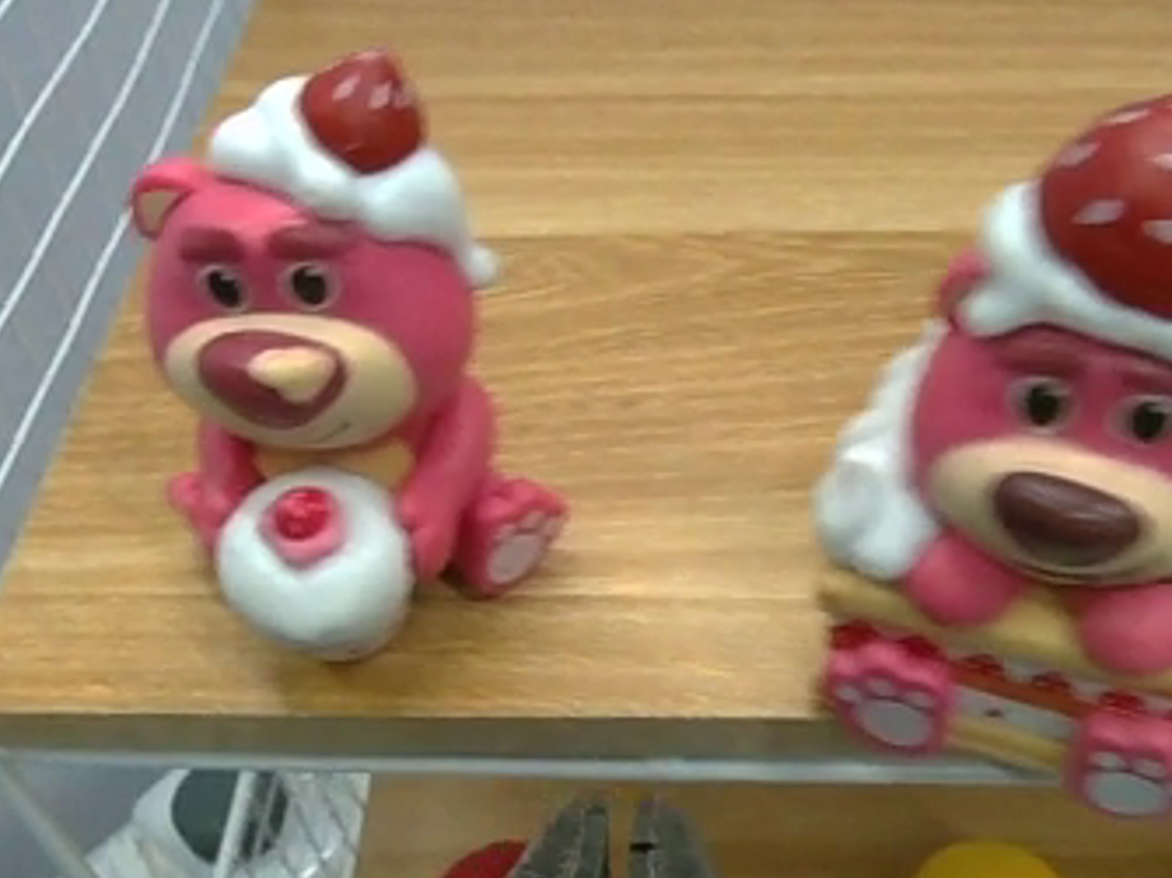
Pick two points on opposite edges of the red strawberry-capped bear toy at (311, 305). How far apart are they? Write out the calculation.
True span: about 5.8 cm
Edges: (255, 104), (402, 626)
Apparent span = sqrt((402 - 255)^2 + (626 - 104)^2) = 542 px
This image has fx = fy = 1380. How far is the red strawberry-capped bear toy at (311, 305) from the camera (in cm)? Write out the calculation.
Depth = focal length * true span / apparent span = 1380 * 5.8 / 542 = 14.8 cm
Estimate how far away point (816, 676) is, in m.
0.17
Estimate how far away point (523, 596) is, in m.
0.18
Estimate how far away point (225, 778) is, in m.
0.44
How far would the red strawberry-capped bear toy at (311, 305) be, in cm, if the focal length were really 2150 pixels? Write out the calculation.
Depth = focal length * true span / apparent span = 2150 * 5.8 / 542 = 23.0 cm
